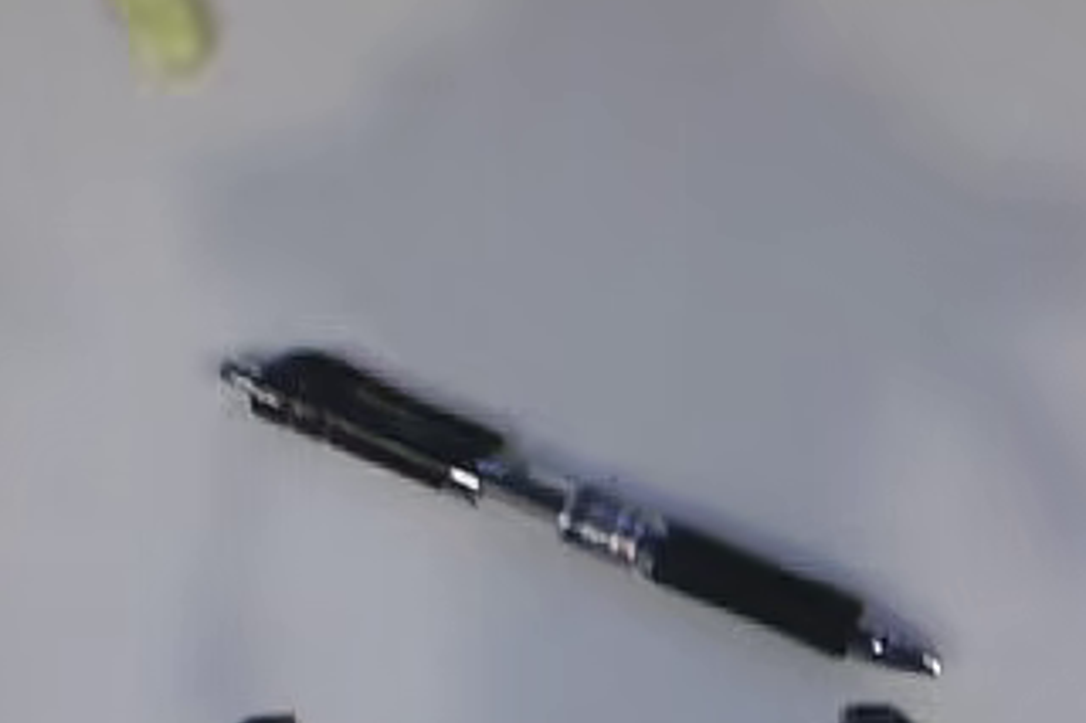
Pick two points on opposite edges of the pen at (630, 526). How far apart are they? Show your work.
Real size ≈ 14.8 cm
Edges: (234, 360), (938, 655)
Size in pixels = √((938 - 234)² + (655 - 360)²) = 763 px
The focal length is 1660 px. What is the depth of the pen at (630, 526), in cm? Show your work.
Depth = focal length · real size / size in pixels = 1660 · 14.8 / 763 = 32.2 cm
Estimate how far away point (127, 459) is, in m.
0.339
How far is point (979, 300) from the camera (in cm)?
30.6
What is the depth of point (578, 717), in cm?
31.8
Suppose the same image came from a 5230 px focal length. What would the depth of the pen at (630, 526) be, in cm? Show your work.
Depth = focal length · real size / size in pixels = 5230 · 14.8 / 763 = 101.4 cm
